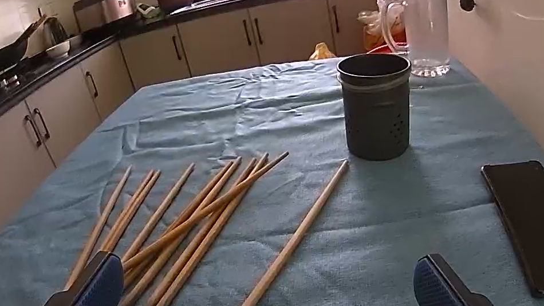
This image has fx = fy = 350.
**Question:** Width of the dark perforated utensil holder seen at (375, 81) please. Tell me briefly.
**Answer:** Width-wise, the dark perforated utensil holder seen at (375, 81) comes in at 0.071 metres.

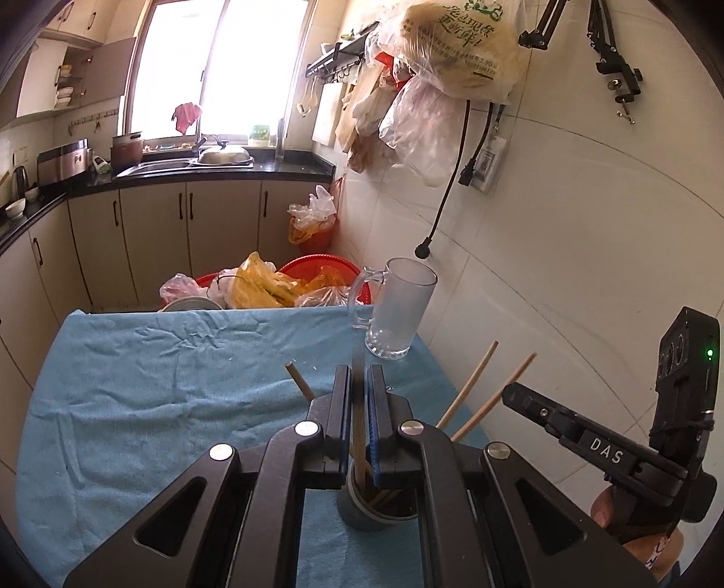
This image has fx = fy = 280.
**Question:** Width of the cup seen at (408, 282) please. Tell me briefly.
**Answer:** Width-wise, the cup seen at (408, 282) comes in at 0.120 metres.

